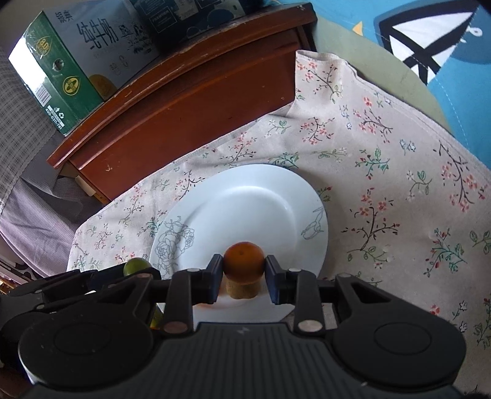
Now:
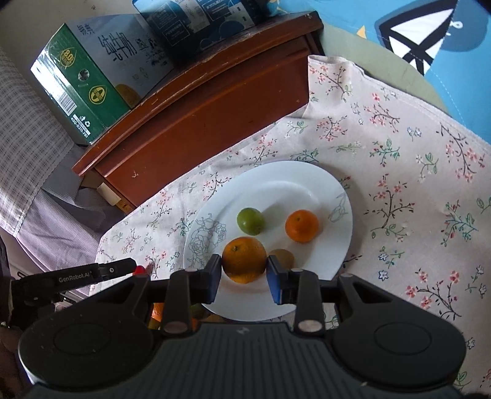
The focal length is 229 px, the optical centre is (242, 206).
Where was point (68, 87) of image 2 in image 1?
[44, 76]
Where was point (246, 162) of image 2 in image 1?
[222, 161]
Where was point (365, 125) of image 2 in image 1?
[353, 131]
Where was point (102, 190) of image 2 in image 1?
[79, 180]
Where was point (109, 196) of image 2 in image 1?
[86, 187]
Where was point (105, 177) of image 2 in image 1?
[79, 170]
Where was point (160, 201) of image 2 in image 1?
[134, 196]
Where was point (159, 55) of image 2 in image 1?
[143, 42]
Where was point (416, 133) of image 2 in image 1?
[410, 147]
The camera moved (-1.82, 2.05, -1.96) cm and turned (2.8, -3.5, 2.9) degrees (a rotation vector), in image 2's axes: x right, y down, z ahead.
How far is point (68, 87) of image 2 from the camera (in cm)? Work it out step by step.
Match in image 1: (44, 76)
Lens distortion: too large to triangulate
Depth ≈ 24.1 cm
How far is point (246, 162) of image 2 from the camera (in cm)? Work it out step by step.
Match in image 1: (222, 161)
Lens distortion: small
Without the rotation = (222, 161) rotated by (-2.8, 3.5, -2.9) degrees = (234, 173)
Parallax in x = 234 - 246 = -12 px
Pixels from centre = 234 - 242 = -8 px
Depth = (focal length × move right - pixels from centre × move ahead) / parallax = (229 × (-1.82) - (-8) × (-1.96)) / (-12) = (-416.78 - 15.68) / (-12) = -432.46 / (-12) = 36.0 cm
